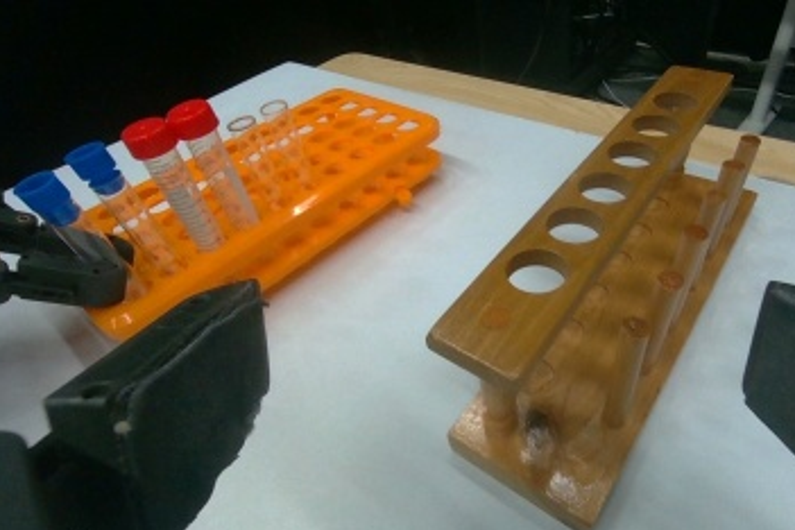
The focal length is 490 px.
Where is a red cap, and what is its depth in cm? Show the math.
Pixel: (150, 141)
Edge pixels: (127, 148), (167, 128)
Size in pixels = √((167 - 127)² + (148 - 128)²) = 45 px
Actual size ≈ 1.9 cm
Distance from the camera = focal length · actual size / size in pixels = 490 · 1.9 / 45 = 20.7 cm
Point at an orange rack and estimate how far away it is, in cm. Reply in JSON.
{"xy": [370, 157], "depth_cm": 32.6}
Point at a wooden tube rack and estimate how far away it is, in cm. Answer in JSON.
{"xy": [569, 379], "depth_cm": 22.5}
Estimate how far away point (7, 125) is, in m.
0.800
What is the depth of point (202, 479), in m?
0.070
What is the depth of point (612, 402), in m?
0.195
